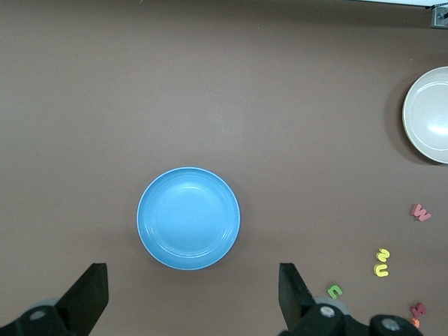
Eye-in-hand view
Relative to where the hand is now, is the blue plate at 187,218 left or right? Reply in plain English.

Left, that's it.

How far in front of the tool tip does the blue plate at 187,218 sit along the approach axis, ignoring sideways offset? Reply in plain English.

404 mm more.

